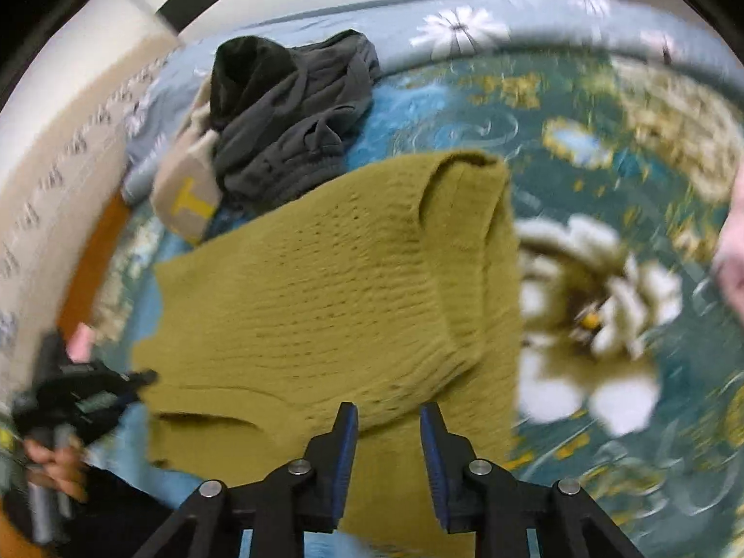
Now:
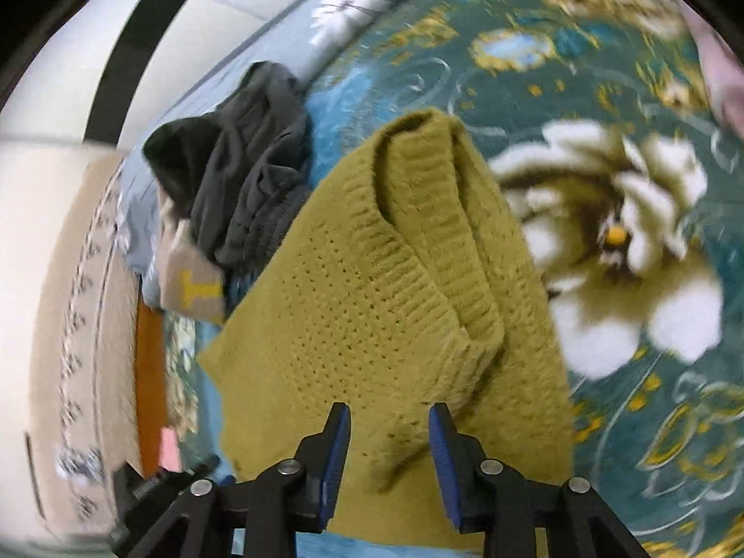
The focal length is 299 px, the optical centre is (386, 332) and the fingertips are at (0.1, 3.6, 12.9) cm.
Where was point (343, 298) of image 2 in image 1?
[343, 271]
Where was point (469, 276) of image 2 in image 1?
[468, 299]
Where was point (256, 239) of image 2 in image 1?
[272, 182]
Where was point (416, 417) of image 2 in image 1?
[379, 396]
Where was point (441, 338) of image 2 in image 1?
[428, 337]
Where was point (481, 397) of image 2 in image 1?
[439, 400]
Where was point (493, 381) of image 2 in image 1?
[454, 391]
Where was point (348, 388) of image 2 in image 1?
[313, 351]
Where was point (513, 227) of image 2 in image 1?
[515, 279]
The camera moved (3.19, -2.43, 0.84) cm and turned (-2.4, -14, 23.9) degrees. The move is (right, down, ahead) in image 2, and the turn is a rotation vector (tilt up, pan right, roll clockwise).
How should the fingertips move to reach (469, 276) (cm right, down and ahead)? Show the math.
Match in image 1: (468, 299)
Lens distortion: small
Corrected for the turn = (468, 299) rotated by (2.4, 14, -23.9) degrees = (526, 233)
Shift in x = 526 - 469 = 57 px
Pixels from centre = 526 - 386 = 140 px
Depth = (focal length · move right - pixels from centre · move ahead) / shift = (299 · 3.19 - 140 · 0.84) / 57 = (953.81 - 117.6) / 57 = 836.21 / 57 = 14.7 cm
Right of the camera ≈ 4.3 cm
Down from the camera ≈ -2.9 cm
From the fingertips = (right, down, depth) - fingertips = (4.3, -2.9, 14.7) - (0.1, 3.6, 12.9) = (4.2, -6.5, 1.8) cm
Is that point where the fingertips would close? no
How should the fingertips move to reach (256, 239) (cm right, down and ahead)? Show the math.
Match in image 1: (272, 182)
Lens distortion: too large to triangulate
Depth by eye ≈ 30.3 cm
Right of the camera ≈ -14.7 cm
Down from the camera ≈ -10.5 cm
From the fingertips = (right, down, depth) - fingertips = (-14.7, -10.5, 30.3) - (0.1, 3.6, 12.9) = (-14.8, -14.1, 17.4) cm
Is that point where the fingertips would close? no
